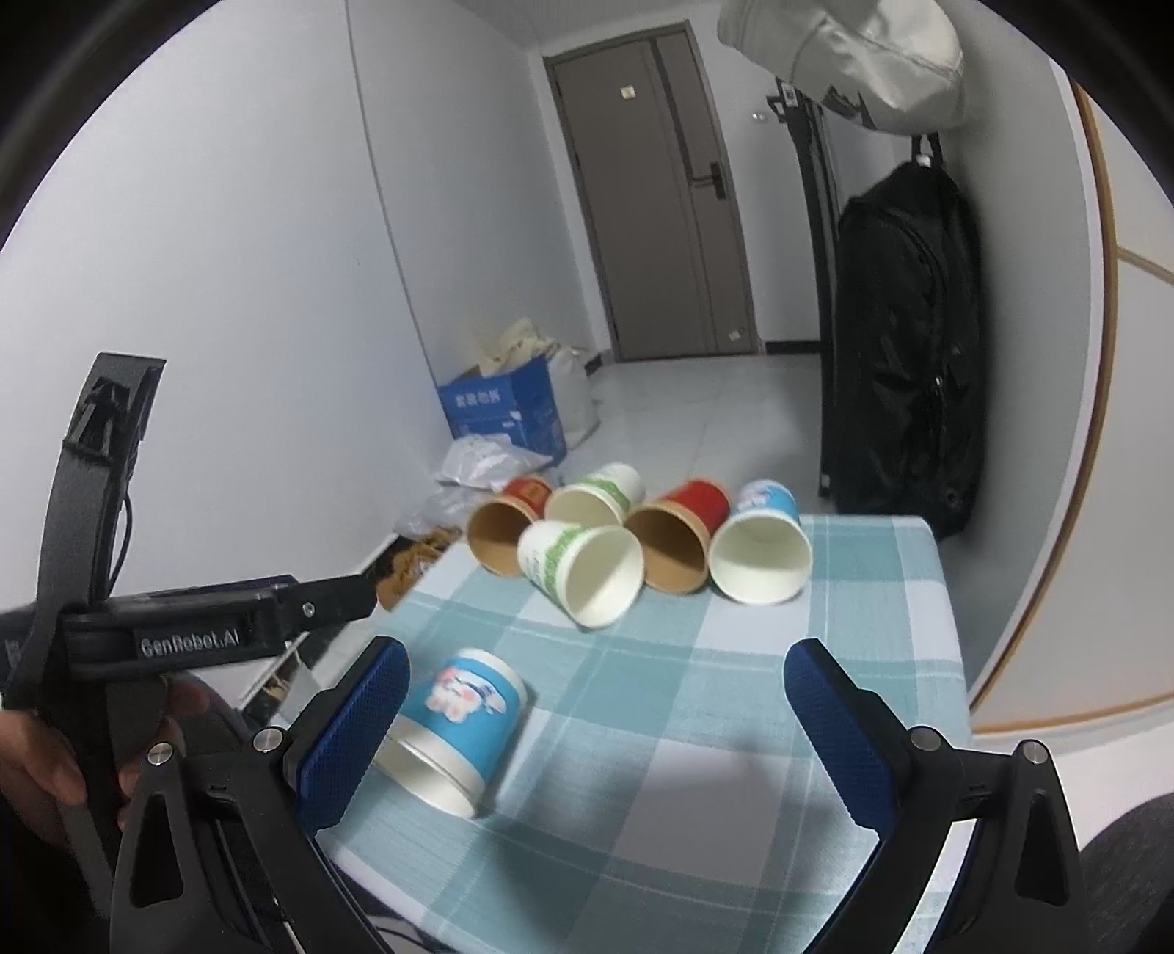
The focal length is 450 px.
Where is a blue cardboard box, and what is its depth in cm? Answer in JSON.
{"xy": [515, 402], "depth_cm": 128.1}
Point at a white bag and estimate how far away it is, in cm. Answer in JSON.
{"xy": [569, 379], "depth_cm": 151.9}
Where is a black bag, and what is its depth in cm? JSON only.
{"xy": [910, 339], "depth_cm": 31.2}
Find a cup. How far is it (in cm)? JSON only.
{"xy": [760, 558], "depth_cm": 30.3}
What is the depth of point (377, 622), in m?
1.008
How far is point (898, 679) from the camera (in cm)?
20.9
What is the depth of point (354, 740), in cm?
7.3
